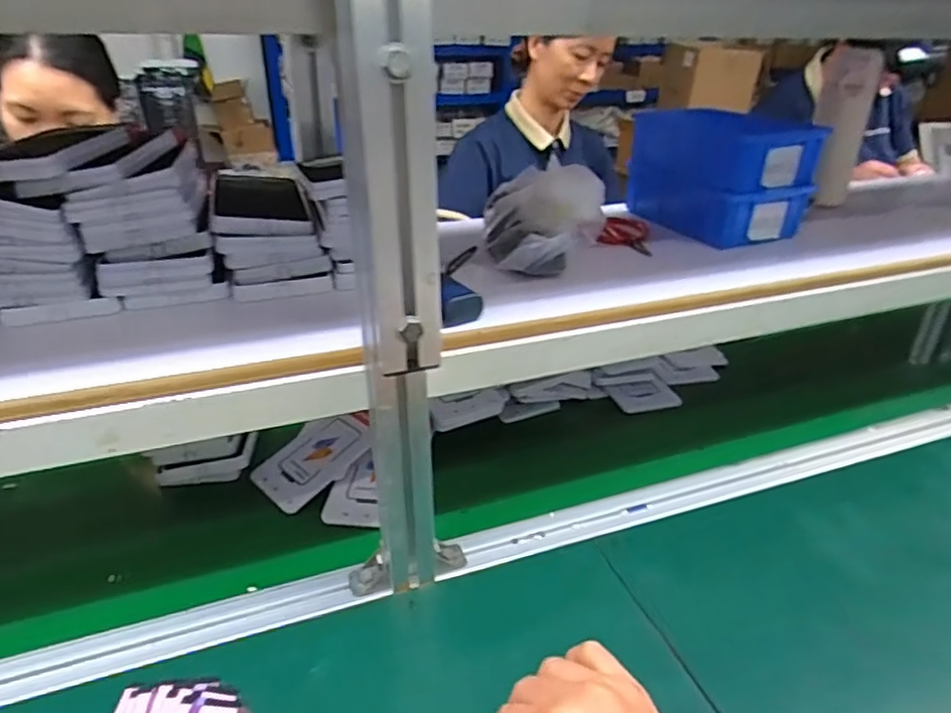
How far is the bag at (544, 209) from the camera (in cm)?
61.2
